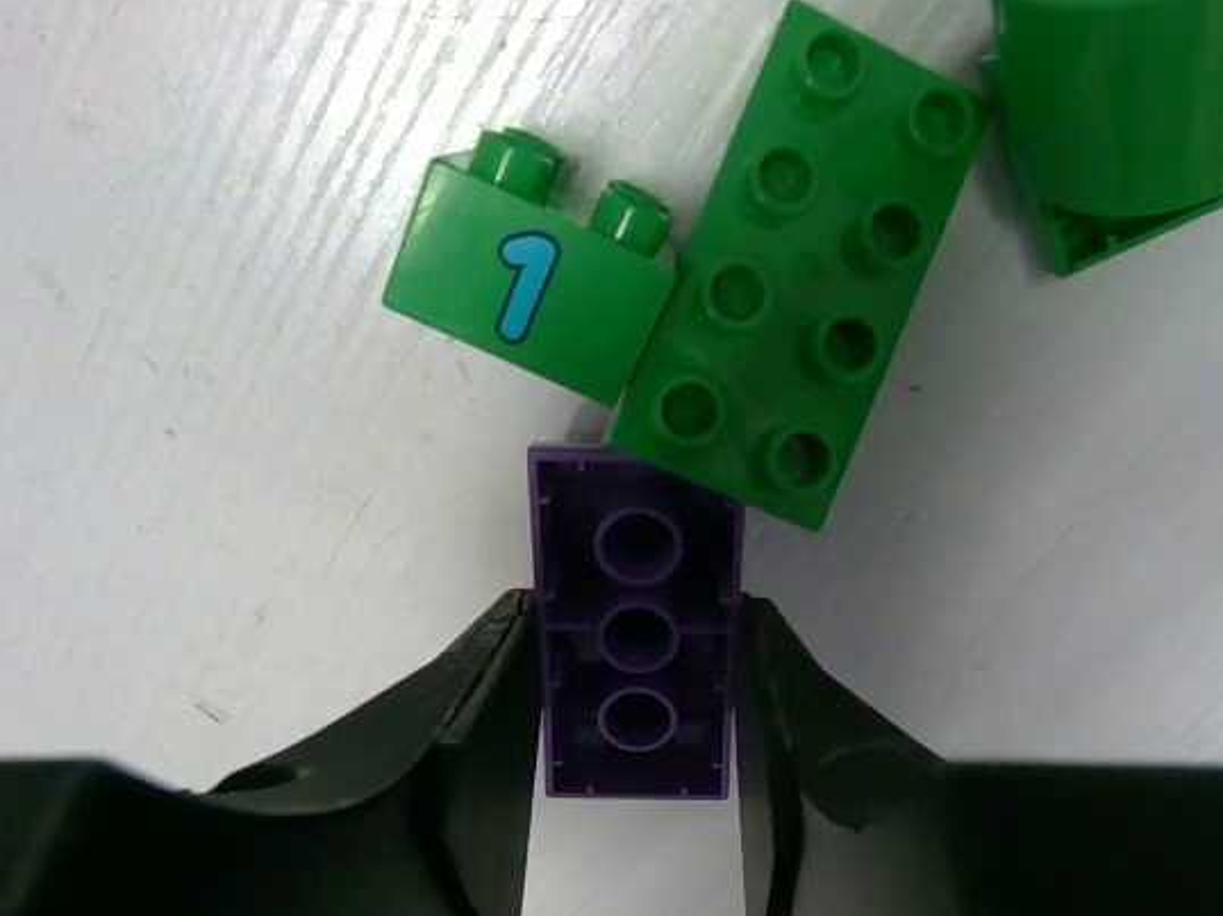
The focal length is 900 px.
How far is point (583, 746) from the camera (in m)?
0.149
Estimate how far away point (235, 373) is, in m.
0.143
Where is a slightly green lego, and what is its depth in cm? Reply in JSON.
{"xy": [855, 144], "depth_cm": 11.3}
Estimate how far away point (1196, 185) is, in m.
0.103
